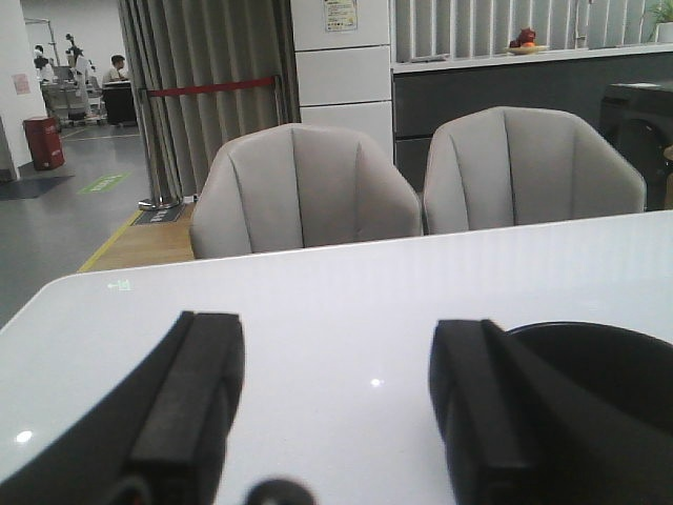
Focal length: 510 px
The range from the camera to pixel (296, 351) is 59.7 centimetres.
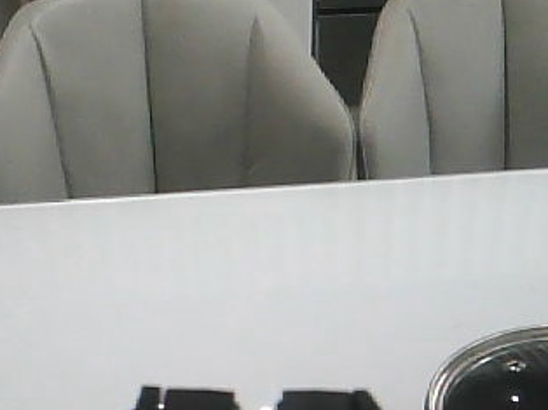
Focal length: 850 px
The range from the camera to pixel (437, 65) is 119.5 centimetres.
